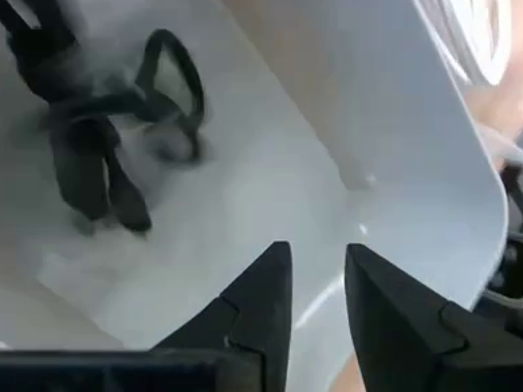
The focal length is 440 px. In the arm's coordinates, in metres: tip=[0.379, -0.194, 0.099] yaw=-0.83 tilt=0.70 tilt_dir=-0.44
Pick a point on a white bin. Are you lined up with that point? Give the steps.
White bin: pixel (408, 120)
Spot straight below the gripper: (176, 221)
Error right in the picture ≈ 0.067 m
Error up in the picture ≈ 0.039 m
Picture right, in the arm's axes = (cos(yaw), sin(yaw)) = (cos(-0.83), sin(-0.83)) = (0.675, -0.738)
Picture up, in the arm's axes = (-sin(yaw), cos(yaw)) = (0.738, 0.675)
Move = error right · picture right + error up · picture up = 0.067 · (0.675, -0.738) + 0.039 · (0.738, 0.675) = (0.074, -0.023) m
New position = tip + move = (0.379, -0.194) + (0.074, -0.023) = (0.453, -0.217) m
Distance to move = √(0.074² + (-0.023)²) = 0.077 m
Lined up (within 0.02 m)? 0.077 ≥ 0.02, so no
